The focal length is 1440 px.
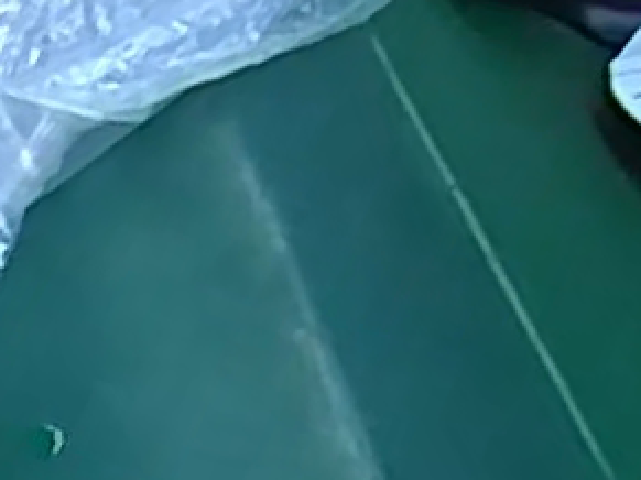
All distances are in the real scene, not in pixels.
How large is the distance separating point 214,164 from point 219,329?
0.06 m

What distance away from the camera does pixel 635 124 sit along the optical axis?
1.350 feet

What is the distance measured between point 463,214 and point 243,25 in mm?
81

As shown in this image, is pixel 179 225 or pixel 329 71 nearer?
pixel 179 225

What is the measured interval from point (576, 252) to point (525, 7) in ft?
0.32

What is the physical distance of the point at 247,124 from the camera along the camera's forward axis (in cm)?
39.6

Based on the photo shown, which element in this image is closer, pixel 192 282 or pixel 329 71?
pixel 192 282

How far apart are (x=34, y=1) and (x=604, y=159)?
0.16m

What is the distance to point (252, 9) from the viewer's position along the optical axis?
0.41 metres

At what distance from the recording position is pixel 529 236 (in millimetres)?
399

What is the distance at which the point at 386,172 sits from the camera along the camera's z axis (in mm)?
404

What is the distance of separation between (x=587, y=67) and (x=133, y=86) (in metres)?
0.14

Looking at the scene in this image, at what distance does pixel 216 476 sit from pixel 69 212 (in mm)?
89

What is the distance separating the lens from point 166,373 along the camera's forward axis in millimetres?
344

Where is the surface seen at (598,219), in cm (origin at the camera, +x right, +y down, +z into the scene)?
(7.5, -0.5, 40.0)

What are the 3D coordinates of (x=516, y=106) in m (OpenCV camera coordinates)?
(0.057, -0.039, 0.430)

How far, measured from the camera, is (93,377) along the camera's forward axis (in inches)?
13.39

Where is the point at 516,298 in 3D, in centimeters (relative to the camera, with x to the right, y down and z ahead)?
(5.1, 1.5, 38.4)

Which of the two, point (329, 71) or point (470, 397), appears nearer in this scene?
point (470, 397)

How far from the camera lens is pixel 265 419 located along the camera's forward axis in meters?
0.34

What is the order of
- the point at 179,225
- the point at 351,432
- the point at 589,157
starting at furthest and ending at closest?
the point at 589,157, the point at 179,225, the point at 351,432

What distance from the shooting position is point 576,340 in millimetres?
380

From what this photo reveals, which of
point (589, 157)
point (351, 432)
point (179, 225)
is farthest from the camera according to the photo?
point (589, 157)
